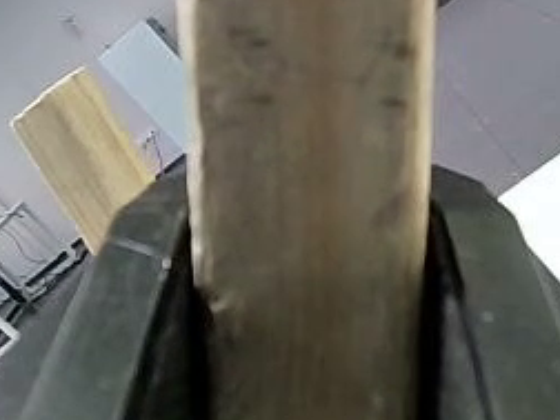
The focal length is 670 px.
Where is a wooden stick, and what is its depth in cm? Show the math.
Location: (307, 45)
Endpoints: (198, 284), (421, 284)
Size in the image = 421 - 198 = 223 px
Physical size ≈ 2.1 cm
Distance from the camera = focal length × physical size / size in the image = 670 × 2.1 / 223 = 6.3 cm
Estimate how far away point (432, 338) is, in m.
0.064
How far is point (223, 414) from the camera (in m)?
0.066
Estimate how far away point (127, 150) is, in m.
0.144
